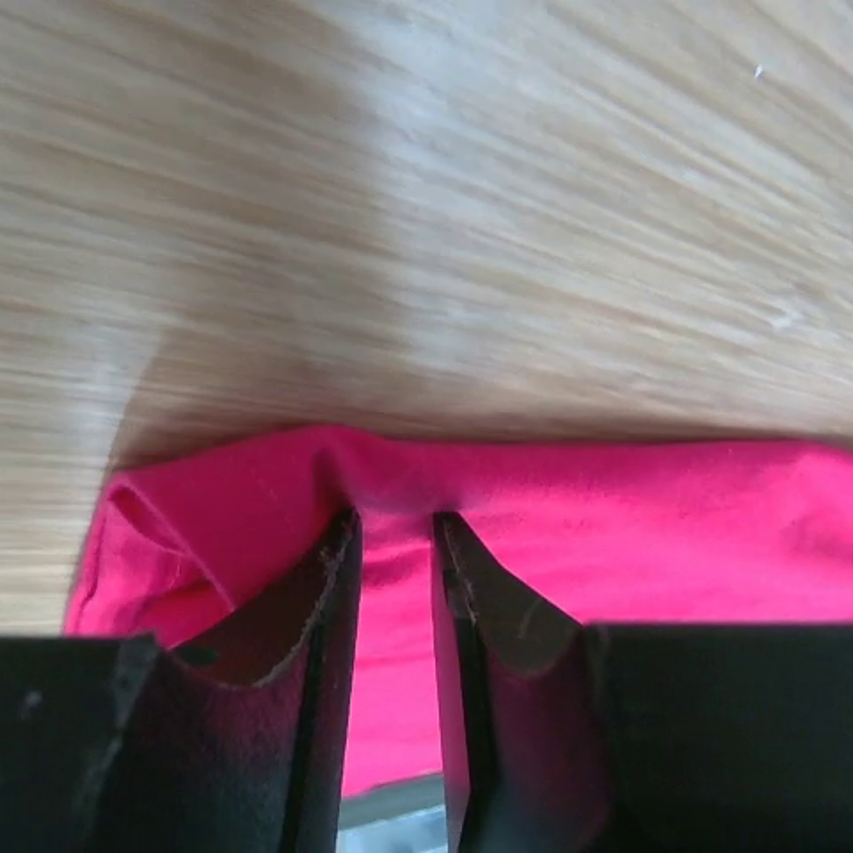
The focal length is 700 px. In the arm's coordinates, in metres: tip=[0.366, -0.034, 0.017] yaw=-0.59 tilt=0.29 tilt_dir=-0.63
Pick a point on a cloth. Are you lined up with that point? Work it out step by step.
Cloth: at (718, 532)
Going straight down, the gripper lands at: (398, 515)
Offset right in the picture ≈ 0.087 m
Offset up in the picture ≈ -0.035 m
Picture right, in the arm's axes = (cos(yaw), sin(yaw)) = (cos(-0.59), sin(-0.59)) = (0.831, -0.556)
Picture up, in the arm's axes = (-sin(yaw), cos(yaw)) = (0.556, 0.831)
Move = offset right · picture right + offset up · picture up = 0.087 · (0.831, -0.556) + (-0.035) · (0.556, 0.831) = (0.053, -0.077) m
Goal = tip + move = (0.366, -0.034) + (0.053, -0.077) = (0.419, -0.111) m
Length of the move = √(0.053² + (-0.077)²) = 0.093 m
Lined up (within 0.02 m)? 0.093 ≥ 0.02, so no
